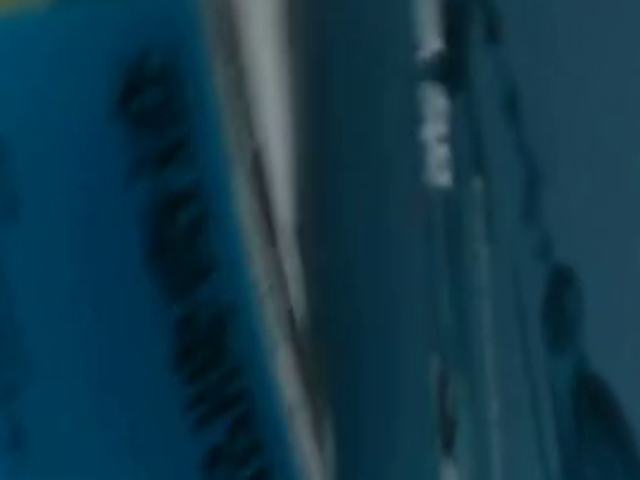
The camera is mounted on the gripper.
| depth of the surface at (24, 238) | 26.2 centimetres. |
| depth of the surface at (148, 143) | 30.2 centimetres. |
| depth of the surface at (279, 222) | 34.4 centimetres. |
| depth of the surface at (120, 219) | 28.9 centimetres. |
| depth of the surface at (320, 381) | 32.5 centimetres. |
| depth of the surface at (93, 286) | 27.8 centimetres. |
